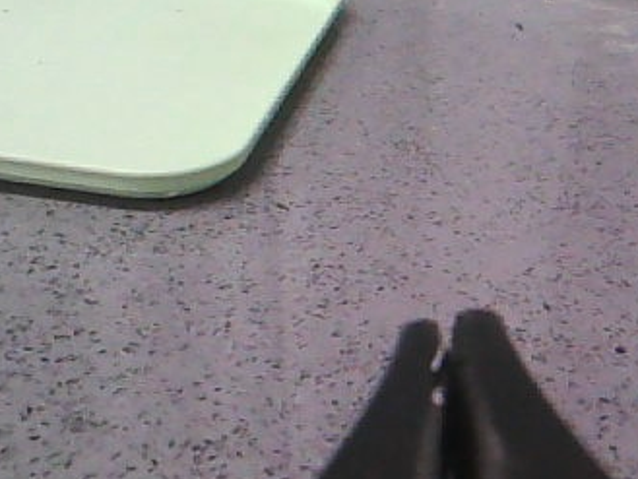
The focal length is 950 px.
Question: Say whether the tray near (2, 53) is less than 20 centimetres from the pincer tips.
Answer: no

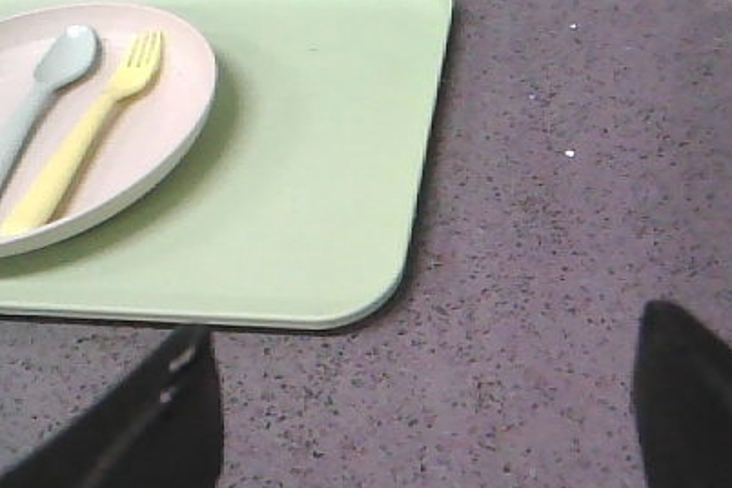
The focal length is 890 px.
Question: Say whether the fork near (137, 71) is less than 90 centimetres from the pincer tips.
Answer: yes

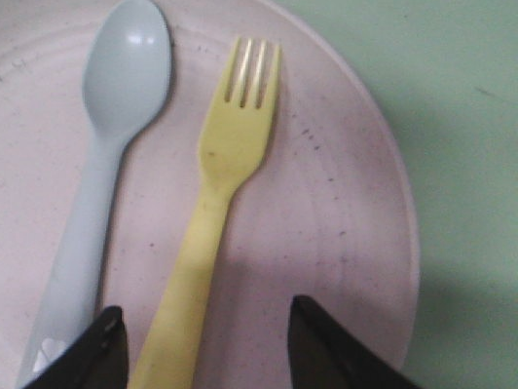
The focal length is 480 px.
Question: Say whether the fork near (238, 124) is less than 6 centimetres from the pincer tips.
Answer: no

